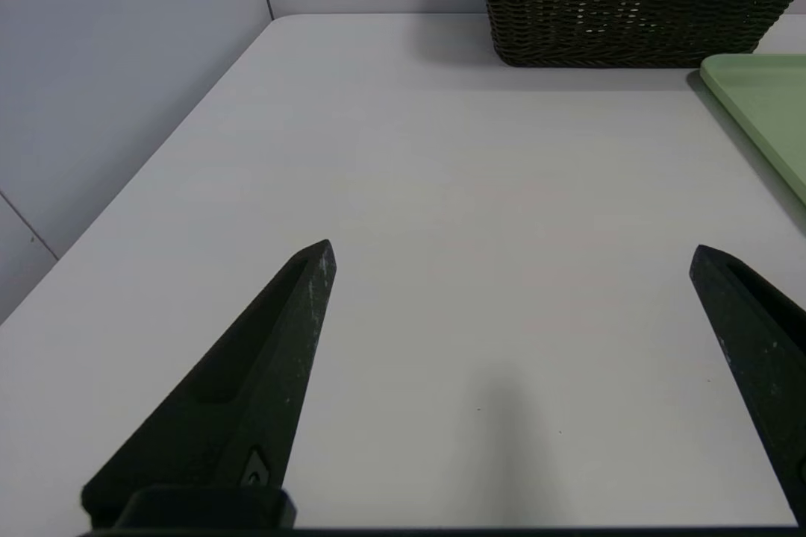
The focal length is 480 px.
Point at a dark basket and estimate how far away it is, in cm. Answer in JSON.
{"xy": [549, 32], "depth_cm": 41.3}
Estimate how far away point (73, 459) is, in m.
0.180
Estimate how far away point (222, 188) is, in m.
0.307
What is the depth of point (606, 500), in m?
0.169
